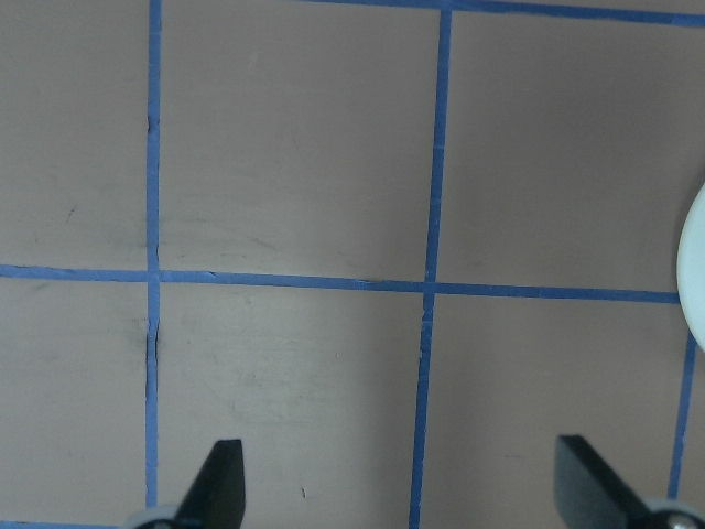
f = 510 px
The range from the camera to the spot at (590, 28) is 42.4 cm.
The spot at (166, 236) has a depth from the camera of 43.5 cm.
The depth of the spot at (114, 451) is 45.4 cm.
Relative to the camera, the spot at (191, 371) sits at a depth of 44.8 cm.
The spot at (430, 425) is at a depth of 45.7 cm.
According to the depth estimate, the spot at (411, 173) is 43.3 cm from the camera.
